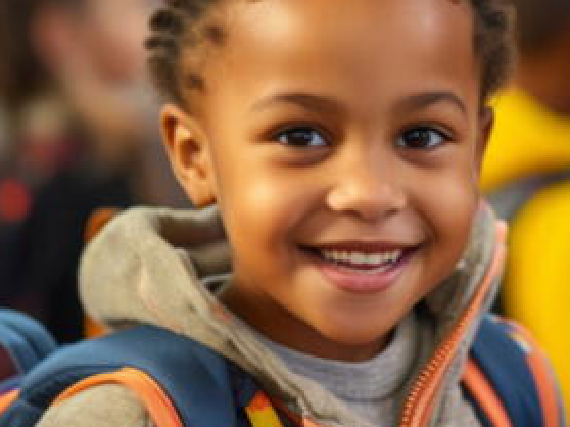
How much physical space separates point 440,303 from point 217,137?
244mm

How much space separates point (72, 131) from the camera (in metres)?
2.51

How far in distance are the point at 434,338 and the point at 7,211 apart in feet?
4.84

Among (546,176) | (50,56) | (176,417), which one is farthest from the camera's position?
(50,56)

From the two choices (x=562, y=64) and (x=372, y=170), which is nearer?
(x=372, y=170)

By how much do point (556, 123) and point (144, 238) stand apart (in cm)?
100

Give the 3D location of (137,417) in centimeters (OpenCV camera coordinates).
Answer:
(-10, 14, 89)

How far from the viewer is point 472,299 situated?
1.03 metres

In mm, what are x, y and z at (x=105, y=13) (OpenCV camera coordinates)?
(-360, -400, 2611)

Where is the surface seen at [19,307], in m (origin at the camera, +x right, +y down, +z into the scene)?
(-0.44, 0.16, 2.19)

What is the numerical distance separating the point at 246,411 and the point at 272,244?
124mm

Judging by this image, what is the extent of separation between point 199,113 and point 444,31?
19 centimetres

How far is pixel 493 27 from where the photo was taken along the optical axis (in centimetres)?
101

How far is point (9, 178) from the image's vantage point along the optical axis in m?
2.46

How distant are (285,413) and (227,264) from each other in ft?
0.53

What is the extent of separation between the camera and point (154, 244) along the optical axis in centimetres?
100

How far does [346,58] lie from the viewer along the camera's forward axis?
90 centimetres

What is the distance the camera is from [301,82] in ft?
2.99

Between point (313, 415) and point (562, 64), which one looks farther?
point (562, 64)

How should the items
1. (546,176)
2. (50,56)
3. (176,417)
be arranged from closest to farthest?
(176,417) → (546,176) → (50,56)

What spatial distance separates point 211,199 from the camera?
3.33ft

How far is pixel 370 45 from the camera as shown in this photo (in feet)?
2.98

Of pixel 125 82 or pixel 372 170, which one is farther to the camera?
pixel 125 82
